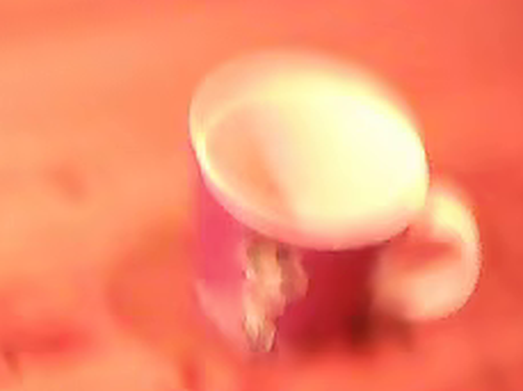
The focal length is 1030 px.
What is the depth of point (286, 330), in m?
0.383
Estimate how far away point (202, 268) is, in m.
0.385
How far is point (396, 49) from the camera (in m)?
0.543
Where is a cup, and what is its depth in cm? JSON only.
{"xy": [277, 188], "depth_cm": 42.0}
